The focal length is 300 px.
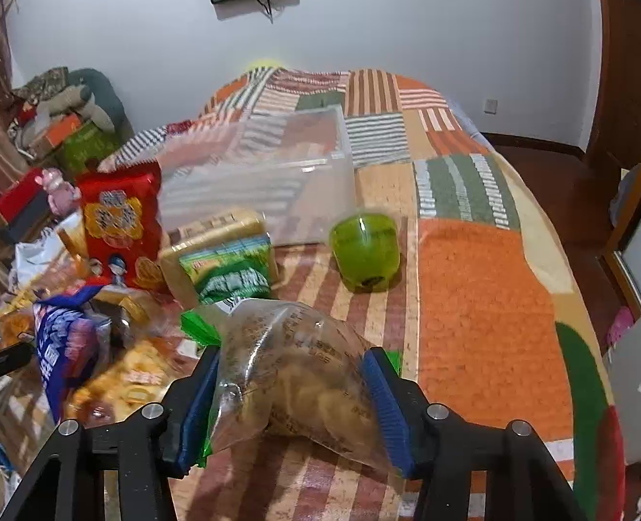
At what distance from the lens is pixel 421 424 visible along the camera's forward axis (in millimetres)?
71

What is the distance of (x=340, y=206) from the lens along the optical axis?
21.4cm

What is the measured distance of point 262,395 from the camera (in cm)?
9.3

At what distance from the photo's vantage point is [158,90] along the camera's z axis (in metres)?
1.330

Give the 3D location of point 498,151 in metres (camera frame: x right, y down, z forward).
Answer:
(1.081, -0.663, 1.487)

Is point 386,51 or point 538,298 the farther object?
point 386,51

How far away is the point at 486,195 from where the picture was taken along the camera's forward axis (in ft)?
0.813

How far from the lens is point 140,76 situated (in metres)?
1.246

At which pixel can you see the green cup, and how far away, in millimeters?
(365,254), 193 millimeters

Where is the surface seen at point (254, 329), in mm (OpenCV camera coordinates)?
(-23, 24, 103)

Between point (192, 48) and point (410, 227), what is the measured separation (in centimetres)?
162.5

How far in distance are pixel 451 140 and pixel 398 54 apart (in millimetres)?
1245

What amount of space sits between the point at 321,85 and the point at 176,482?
78.0 cm

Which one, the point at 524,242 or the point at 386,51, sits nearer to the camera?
the point at 524,242

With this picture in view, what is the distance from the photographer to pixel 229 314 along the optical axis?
0.113 metres

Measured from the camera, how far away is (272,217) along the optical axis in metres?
0.222

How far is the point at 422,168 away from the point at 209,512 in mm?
336

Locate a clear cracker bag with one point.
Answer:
(297, 372)

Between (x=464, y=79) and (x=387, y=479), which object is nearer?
(x=387, y=479)
